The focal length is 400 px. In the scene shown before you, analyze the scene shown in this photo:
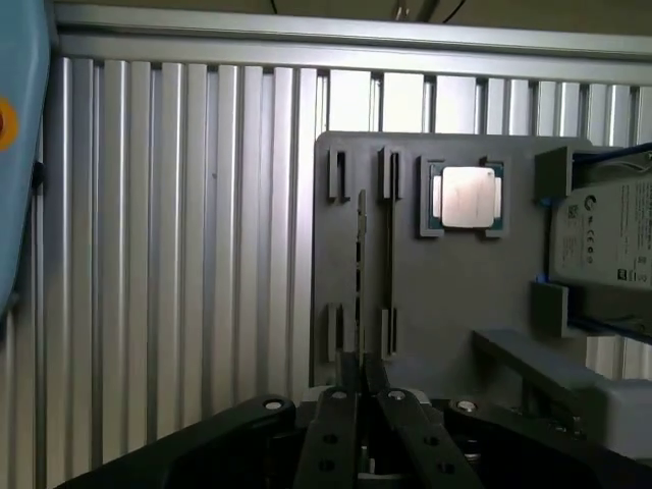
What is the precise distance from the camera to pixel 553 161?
0.27m

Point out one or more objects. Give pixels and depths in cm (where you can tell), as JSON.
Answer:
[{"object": "grey holder", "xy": [459, 296], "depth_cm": 29.4}, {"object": "labelled drive", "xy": [612, 230], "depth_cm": 23.2}, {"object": "ram", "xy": [360, 271]}, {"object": "square silver processor", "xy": [466, 197], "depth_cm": 27.8}]

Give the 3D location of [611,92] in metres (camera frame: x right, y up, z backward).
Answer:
(0.221, 0.121, -0.306)

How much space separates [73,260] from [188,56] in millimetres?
168

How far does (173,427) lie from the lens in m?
0.29

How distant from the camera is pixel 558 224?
0.28m

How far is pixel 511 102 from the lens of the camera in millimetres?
300

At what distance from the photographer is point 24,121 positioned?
0.785ft

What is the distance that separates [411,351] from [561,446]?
0.702 ft

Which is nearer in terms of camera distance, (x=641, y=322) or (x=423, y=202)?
(x=641, y=322)

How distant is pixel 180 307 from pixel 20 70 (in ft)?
0.58

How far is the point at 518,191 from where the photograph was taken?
0.29 metres

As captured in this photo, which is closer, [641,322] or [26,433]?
[641,322]

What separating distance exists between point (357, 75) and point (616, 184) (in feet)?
0.60

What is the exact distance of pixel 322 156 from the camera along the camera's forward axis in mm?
289

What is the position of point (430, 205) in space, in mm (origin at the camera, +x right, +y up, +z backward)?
(74, 31, -281)

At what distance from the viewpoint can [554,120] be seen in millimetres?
303
